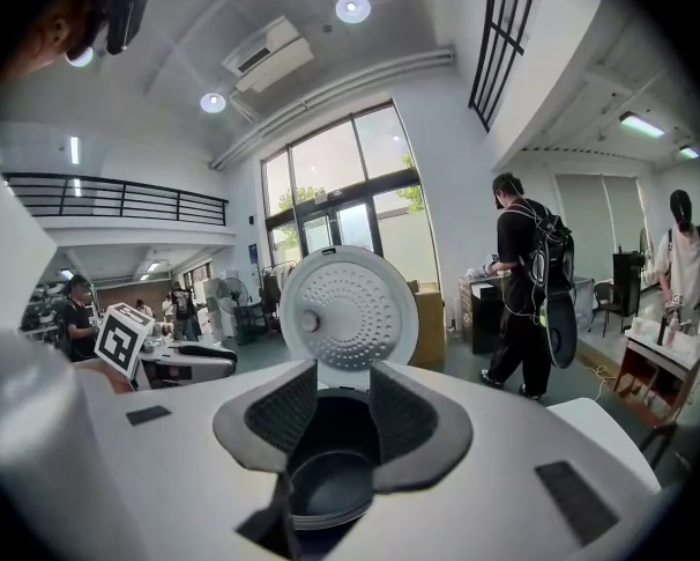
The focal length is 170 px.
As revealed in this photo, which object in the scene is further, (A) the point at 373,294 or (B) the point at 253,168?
(B) the point at 253,168

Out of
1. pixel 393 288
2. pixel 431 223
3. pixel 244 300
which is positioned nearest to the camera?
pixel 393 288

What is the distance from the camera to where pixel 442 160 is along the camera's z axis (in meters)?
2.274

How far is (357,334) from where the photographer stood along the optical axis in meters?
0.308

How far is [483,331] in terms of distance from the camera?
1.632 m

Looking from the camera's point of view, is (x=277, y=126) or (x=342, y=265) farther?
(x=277, y=126)

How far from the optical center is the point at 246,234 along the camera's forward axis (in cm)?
375.7

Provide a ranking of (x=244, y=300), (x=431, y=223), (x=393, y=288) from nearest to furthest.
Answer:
(x=393, y=288) → (x=431, y=223) → (x=244, y=300)

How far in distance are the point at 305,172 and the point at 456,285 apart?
3.733 m

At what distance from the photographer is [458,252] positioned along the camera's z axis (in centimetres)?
239.9

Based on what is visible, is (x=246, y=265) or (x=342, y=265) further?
(x=246, y=265)

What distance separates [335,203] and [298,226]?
956 millimetres

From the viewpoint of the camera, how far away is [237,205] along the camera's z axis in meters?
3.799

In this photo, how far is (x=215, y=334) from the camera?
3.600 meters

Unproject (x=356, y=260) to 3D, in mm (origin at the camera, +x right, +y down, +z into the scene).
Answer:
(11, -33, 291)

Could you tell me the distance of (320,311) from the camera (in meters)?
0.328

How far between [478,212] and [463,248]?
1.991ft

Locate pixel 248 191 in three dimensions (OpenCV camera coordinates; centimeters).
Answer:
(-249.6, -220.3, 364.1)

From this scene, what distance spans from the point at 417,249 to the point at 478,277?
1.275 metres

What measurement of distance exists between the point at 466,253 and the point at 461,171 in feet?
4.271

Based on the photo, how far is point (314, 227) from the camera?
3.498m

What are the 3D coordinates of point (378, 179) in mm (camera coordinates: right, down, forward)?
(531, -1847, 2916)

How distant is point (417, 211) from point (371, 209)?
827 mm
